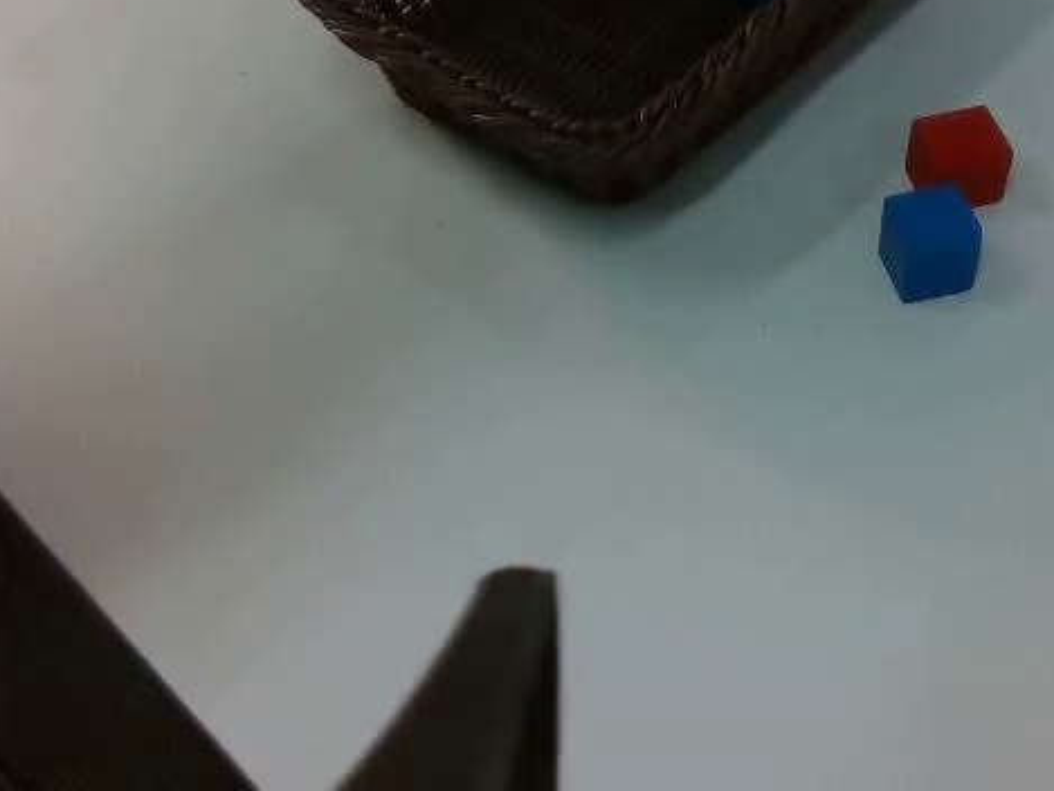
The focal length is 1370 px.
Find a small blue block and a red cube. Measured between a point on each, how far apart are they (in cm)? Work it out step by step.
Small blue block: at (931, 241), depth: about 49.4 cm
Red cube: at (960, 149), depth: about 52.7 cm
Difference across the image: about 4.1 cm
Depth difference = 52.7 - 49.4 = 3.3 cm
Distance = sqrt(difference across the image^2 + depth difference^2) = sqrt(4.1^2 + 3.3^2) = 5.3 cm
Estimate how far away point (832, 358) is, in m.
0.494
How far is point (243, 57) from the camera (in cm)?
63.1
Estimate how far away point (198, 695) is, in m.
0.420
